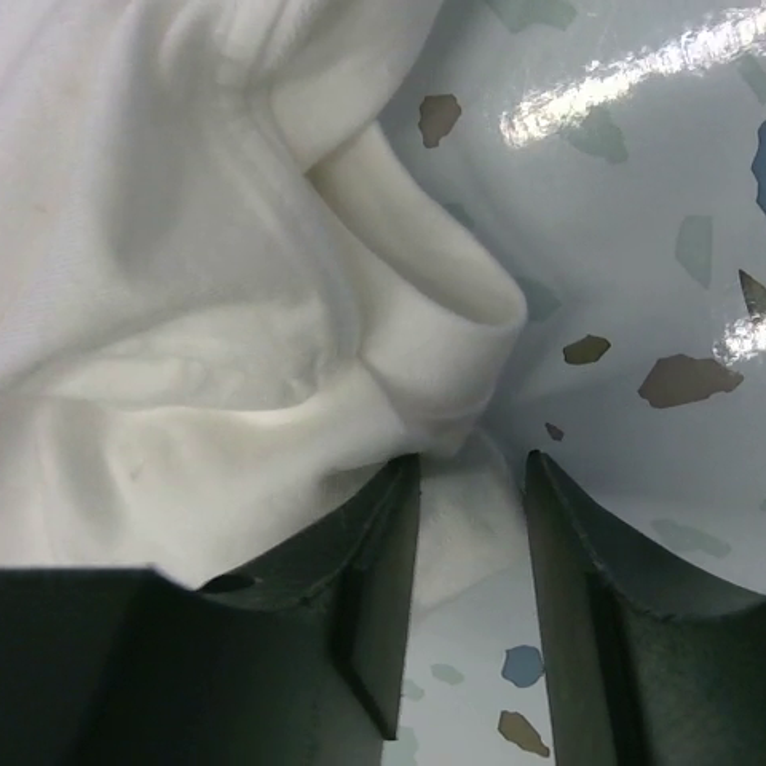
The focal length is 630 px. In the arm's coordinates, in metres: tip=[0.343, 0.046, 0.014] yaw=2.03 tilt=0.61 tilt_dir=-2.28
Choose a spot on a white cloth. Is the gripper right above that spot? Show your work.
White cloth: pixel (221, 311)
Spot straight below the gripper: (473, 465)
Offset right in the picture ≈ -0.032 m
Offset up in the picture ≈ 0.044 m
Picture right, in the arm's axes = (cos(yaw), sin(yaw)) = (cos(2.03), sin(2.03)) = (-0.443, 0.896)
Picture up, in the arm's axes = (-sin(yaw), cos(yaw)) = (-0.896, -0.443)
Move = offset right × picture right + offset up × picture up = -0.032 × (-0.443, 0.896) + 0.044 × (-0.896, -0.443) = (-0.025, -0.048) m
New position = tip + move = (0.343, 0.046) + (-0.025, -0.048) = (0.318, -0.002) m
Length of the move = √((-0.025)² + (-0.048)²) = 0.054 m
Lined up (within 0.02 m)? 0.054 ≥ 0.02, so no
